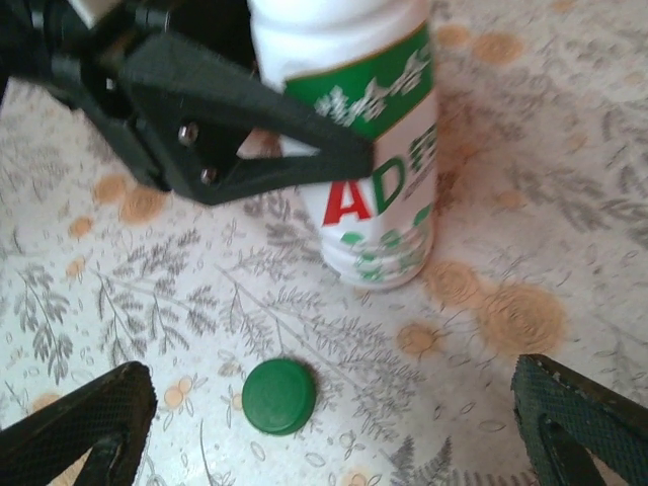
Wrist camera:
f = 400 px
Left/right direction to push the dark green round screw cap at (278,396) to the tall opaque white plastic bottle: right.
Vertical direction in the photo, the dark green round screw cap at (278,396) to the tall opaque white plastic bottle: up.
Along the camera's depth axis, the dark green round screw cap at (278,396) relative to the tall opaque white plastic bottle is farther.
